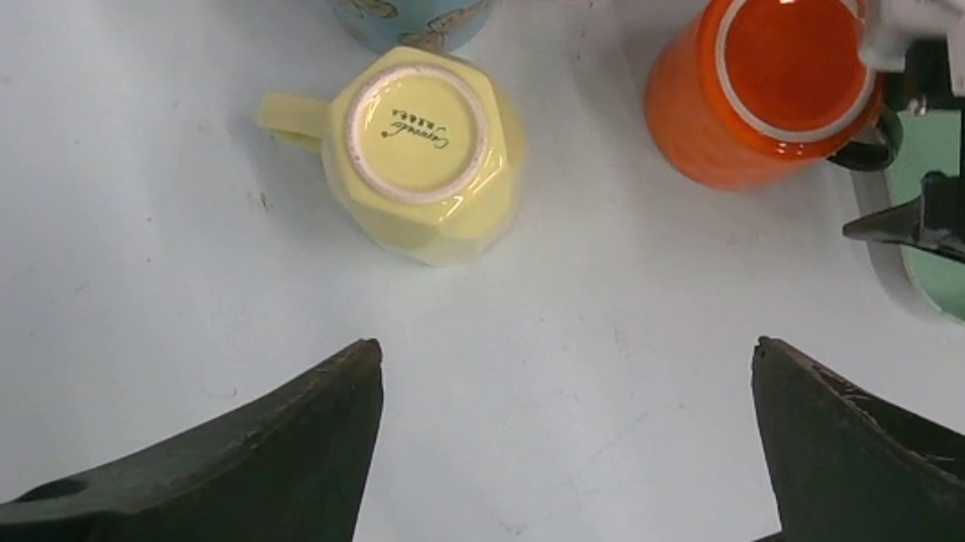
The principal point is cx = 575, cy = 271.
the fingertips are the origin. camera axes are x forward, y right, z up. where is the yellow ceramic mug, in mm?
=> (95, -51, 62)
